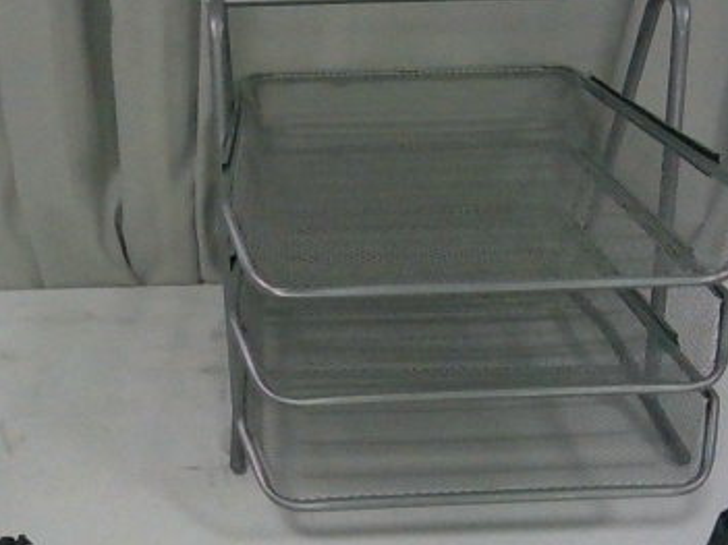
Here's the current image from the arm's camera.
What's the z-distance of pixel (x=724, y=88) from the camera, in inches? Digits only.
27.8
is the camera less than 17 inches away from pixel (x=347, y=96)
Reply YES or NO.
NO
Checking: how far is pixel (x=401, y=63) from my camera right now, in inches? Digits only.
28.6
